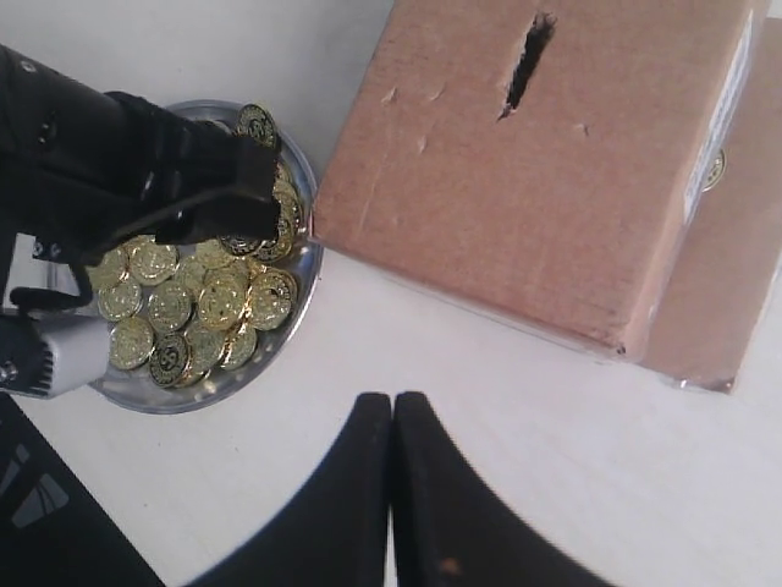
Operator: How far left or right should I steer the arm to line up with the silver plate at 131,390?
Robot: 6.5 inches to the left
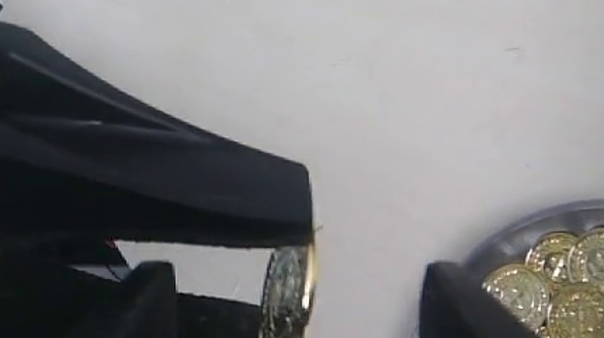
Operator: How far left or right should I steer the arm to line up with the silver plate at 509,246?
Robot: 4.6 inches to the right
